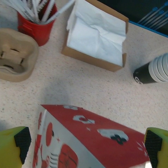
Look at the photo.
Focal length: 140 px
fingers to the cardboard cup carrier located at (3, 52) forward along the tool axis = 0.249 m.
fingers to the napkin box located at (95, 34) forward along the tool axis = 0.401 m.
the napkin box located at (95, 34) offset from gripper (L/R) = Right by 0.027 m.
